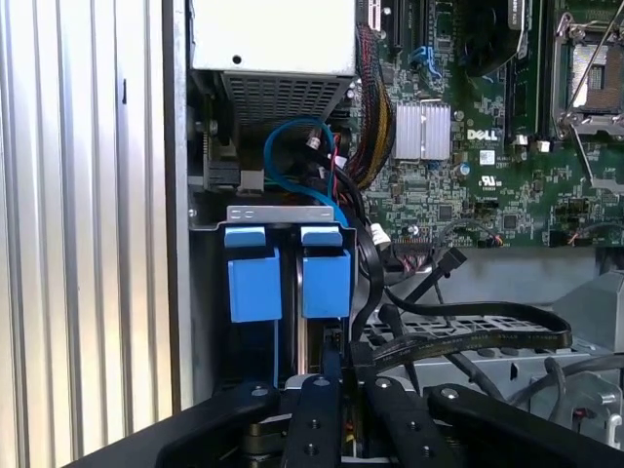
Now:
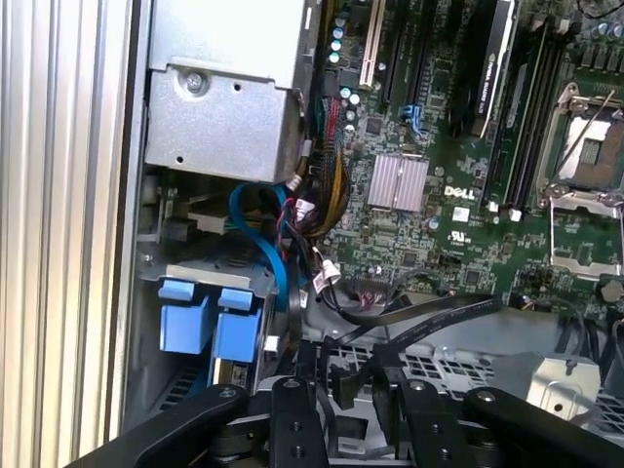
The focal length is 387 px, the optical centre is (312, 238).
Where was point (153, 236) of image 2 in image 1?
[201, 179]
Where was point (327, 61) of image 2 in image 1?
hidden
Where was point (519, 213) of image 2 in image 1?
[547, 143]
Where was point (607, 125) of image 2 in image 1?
[606, 48]
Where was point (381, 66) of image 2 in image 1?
[387, 11]
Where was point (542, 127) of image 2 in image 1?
[549, 57]
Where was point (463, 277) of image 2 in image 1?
[501, 223]
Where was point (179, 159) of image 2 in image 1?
[236, 59]
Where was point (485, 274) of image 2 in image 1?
[521, 216]
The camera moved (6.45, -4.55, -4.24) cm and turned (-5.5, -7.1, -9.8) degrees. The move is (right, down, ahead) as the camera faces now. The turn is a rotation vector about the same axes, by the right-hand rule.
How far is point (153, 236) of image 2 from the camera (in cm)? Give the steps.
In image 1: (201, 179)
Lens distortion: small
Corrected for the turn = (201, 179) rotated by (5.5, 7.1, 9.8) degrees = (264, 128)
Disparity in x = 264 - 153 = 111 px
Pixels from centre = 264 - 312 = -48 px
Depth = (focal length · move right - pixels from centre · move ahead) / disparity = (387 · 6.45 - (-48) · (-4.24)) / 111 = (2496.15 - 203.52) / 111 = 2292.63 / 111 = 20.7 cm
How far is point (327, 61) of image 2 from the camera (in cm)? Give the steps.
In image 1: hidden, so can't triangulate
Estimated depth ≈ 30.1 cm
